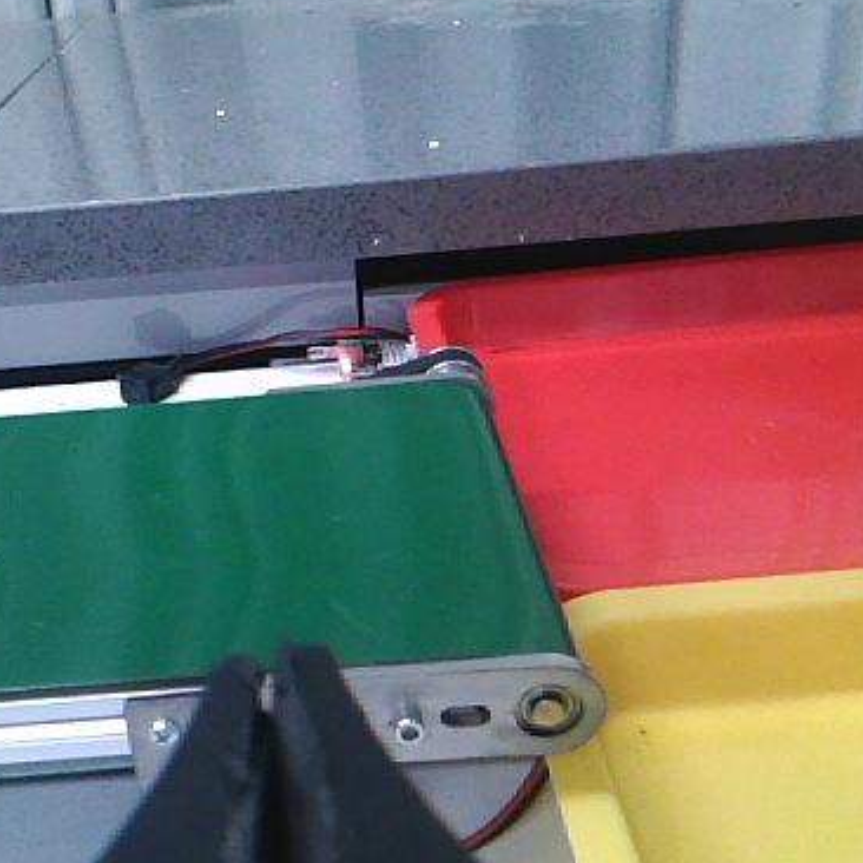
range to the yellow tray at column 795, row 795 from gripper tips (metres) = 0.257
jaw tips to the green conveyor belt at column 97, row 548 forward along the gripper's pointing direction (metres) = 0.208
the green conveyor belt at column 97, row 548 left/right of gripper = left
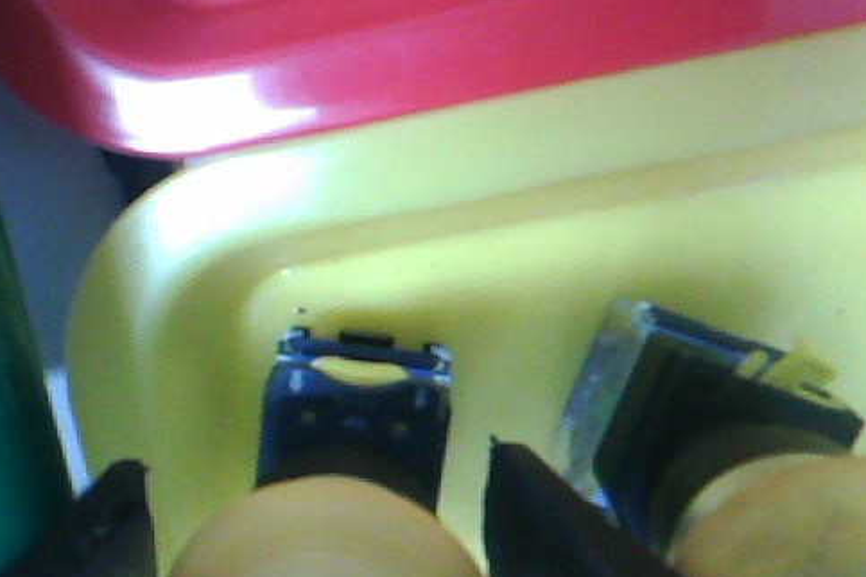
range to the red tray at column 174, row 13 from gripper tips (metres) = 0.091
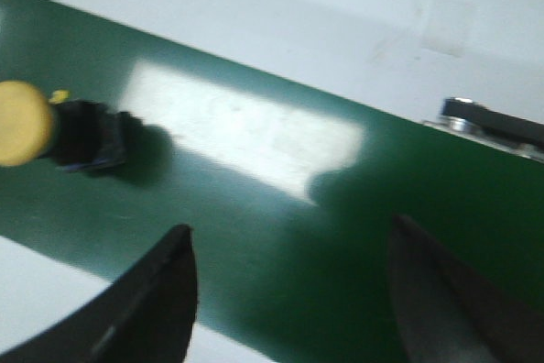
range to the yellow button at column 24, row 113 from gripper tips (metres) = 0.133
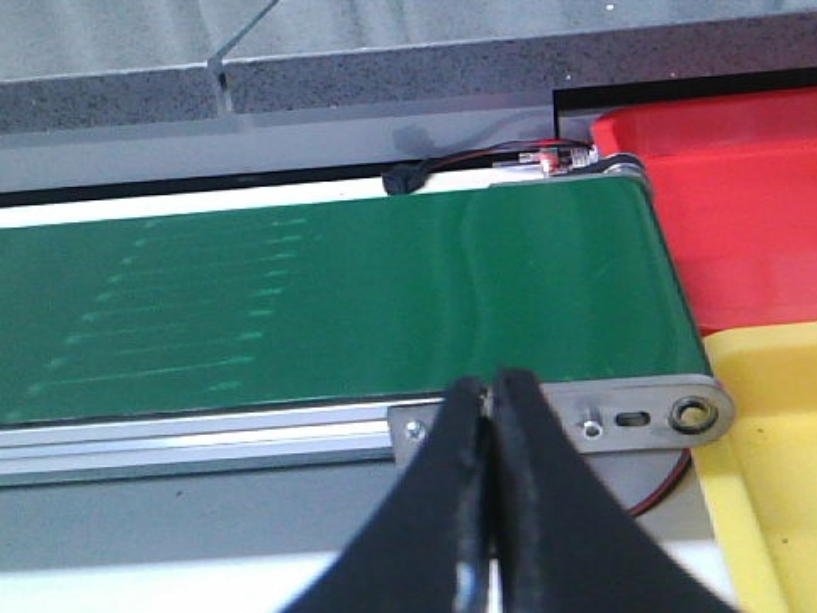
range to the green conveyor belt at column 396, row 294 from gripper tips (metres) = 0.227
